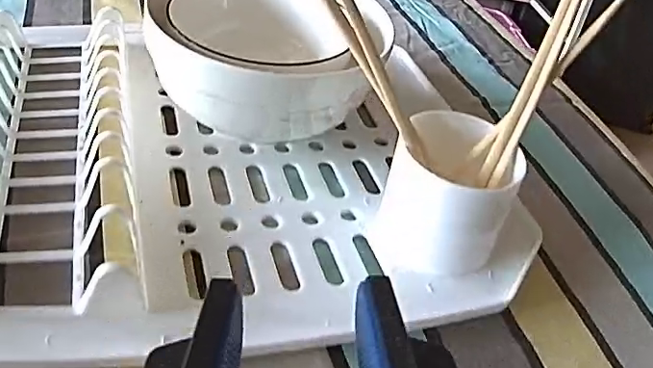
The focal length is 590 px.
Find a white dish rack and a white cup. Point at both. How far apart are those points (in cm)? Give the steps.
White dish rack: pixel (28, 212), depth ≈ 29.1 cm
White cup: pixel (435, 225), depth ≈ 28.1 cm
Gap across the image ≈ 20.9 cm
Depth gap = 29.1 − 28.1 = 1.0 cm
Distance = √(gap across the image² + depth gap²) = √(20.9² + 1.0²) = 20.9 cm
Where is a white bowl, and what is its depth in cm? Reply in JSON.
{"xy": [263, 73], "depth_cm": 30.1}
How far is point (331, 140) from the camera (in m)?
0.387
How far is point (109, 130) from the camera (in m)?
0.333
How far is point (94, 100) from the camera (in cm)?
34.4
